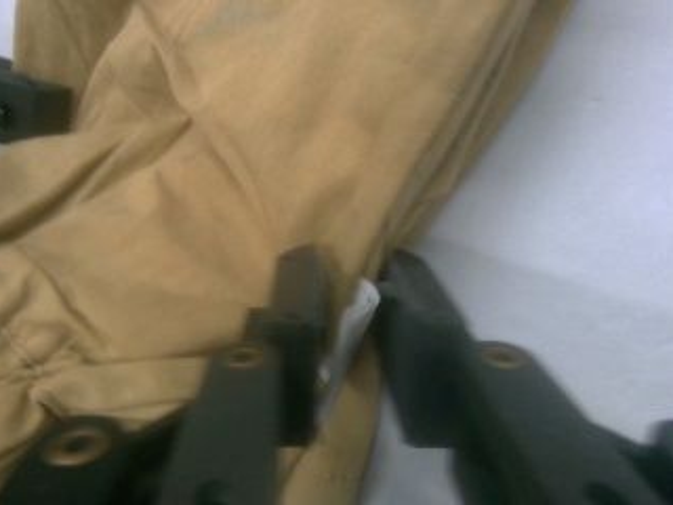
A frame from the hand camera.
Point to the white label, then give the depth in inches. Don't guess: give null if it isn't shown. 354,320, 3.3 inches
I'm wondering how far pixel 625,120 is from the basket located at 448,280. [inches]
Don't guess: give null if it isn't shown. null
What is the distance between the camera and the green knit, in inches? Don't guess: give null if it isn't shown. null
